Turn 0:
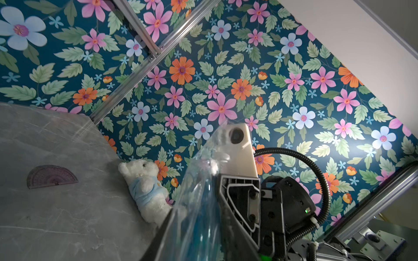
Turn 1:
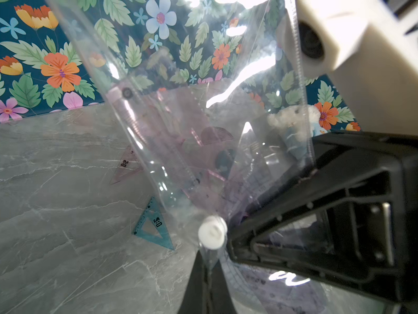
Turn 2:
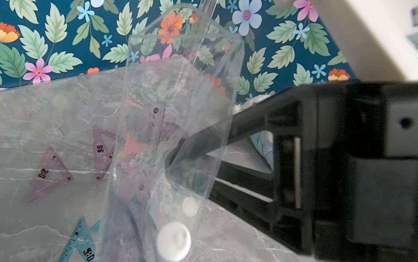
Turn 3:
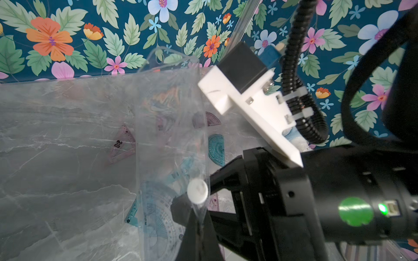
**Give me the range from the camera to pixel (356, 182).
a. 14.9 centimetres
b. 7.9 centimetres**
b.

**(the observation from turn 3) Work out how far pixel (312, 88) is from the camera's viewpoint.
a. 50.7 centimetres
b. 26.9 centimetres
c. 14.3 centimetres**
a.

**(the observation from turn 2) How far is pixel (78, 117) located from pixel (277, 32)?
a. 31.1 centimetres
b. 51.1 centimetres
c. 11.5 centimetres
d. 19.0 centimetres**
b.

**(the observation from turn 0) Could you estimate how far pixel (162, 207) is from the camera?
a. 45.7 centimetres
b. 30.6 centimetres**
a.

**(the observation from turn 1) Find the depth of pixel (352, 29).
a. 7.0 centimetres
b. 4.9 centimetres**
a.

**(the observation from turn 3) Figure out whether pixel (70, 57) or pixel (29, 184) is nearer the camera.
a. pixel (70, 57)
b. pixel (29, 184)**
b.

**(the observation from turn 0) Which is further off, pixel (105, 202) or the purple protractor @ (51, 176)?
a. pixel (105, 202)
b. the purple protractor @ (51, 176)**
a.

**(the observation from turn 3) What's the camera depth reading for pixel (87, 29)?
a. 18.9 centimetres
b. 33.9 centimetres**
b.

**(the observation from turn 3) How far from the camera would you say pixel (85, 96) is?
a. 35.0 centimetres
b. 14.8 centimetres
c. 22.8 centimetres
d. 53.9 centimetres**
a.

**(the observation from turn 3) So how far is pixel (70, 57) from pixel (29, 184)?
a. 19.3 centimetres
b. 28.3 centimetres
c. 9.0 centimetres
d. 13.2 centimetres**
b.

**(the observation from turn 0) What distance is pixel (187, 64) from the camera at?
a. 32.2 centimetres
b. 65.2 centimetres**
b.

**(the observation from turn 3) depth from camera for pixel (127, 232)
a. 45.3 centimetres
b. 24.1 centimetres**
b.

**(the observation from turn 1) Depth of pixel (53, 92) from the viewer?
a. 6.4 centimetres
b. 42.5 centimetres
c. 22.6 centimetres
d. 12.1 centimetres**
b.

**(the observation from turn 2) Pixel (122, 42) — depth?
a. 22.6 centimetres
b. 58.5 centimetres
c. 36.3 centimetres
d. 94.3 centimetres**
b.

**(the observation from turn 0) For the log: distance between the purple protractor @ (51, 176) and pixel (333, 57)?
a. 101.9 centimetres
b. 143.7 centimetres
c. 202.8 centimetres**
a.

